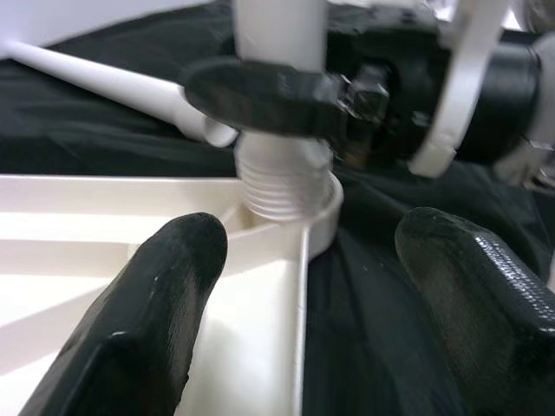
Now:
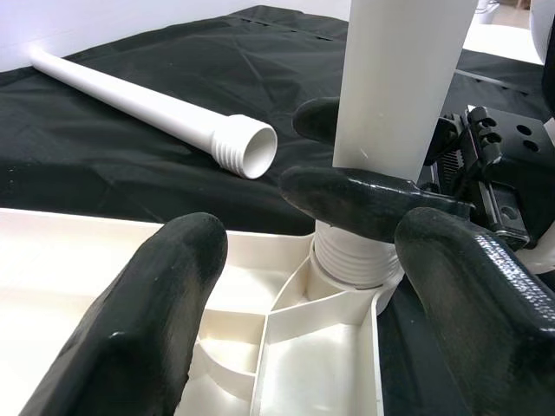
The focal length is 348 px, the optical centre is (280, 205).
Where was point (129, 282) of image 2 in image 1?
on the gripper
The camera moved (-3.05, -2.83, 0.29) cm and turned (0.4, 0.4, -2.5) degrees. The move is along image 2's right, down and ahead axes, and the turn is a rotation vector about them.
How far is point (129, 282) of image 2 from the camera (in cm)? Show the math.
Same point in image 1: it moves with the camera, so can't triangulate
Estimated depth ≈ 6.2 cm
